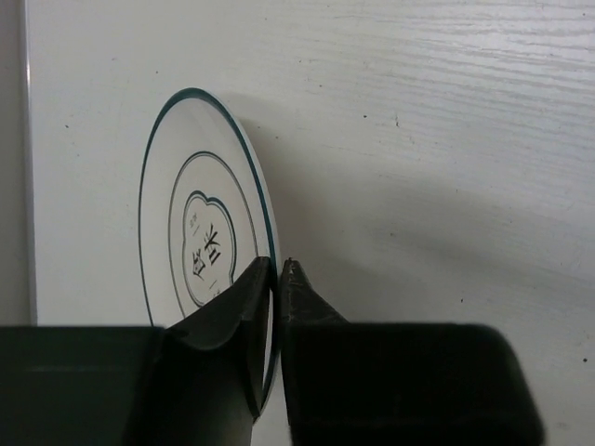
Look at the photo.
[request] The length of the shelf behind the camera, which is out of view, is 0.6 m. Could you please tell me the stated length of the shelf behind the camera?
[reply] 0.6 m.
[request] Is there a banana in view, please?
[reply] No, there isn't.
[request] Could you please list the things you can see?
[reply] A plate, gripper fingers and a pale wood-grain surface.
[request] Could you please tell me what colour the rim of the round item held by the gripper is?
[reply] The rim is dark green or teal.
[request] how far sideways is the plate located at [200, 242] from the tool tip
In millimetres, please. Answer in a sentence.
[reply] For the fingers to line up with the plate located at [200, 242], the hand should shift 40 millimetres to the left.
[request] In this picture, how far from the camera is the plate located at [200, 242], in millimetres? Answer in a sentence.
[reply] Looking through the camera, the plate located at [200, 242] is about 185 millimetres away.
